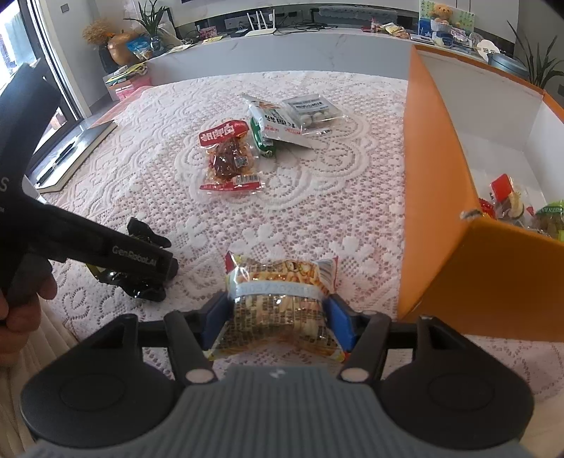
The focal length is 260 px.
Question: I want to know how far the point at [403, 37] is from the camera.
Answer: 111.7 centimeters

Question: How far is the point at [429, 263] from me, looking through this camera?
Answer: 12.4 centimeters

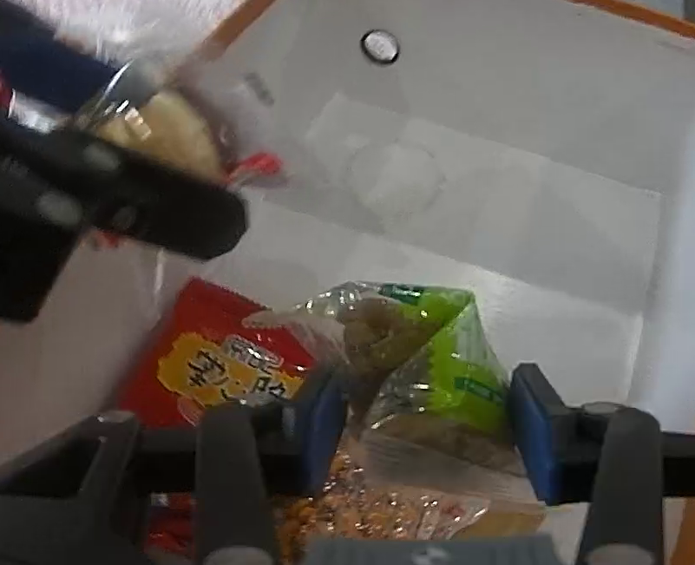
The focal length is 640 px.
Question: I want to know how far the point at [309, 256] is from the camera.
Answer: 33.4 centimeters

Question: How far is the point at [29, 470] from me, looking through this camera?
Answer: 7.5 centimeters

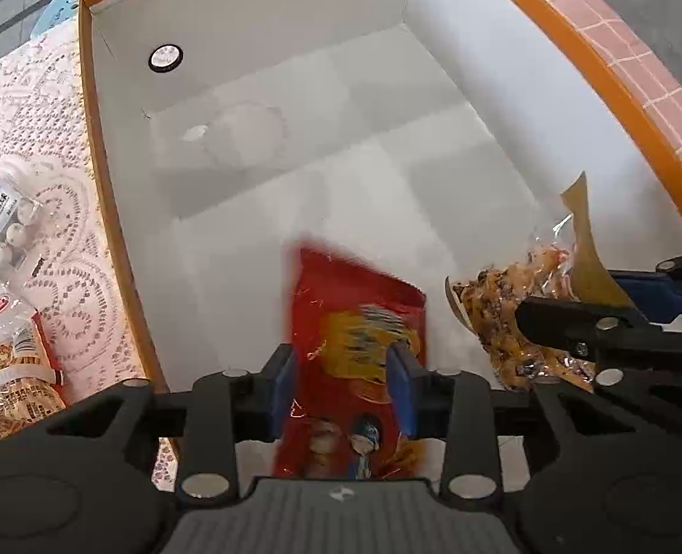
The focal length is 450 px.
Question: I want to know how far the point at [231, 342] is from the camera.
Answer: 24.4 centimeters

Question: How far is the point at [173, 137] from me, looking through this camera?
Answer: 28.5 centimeters

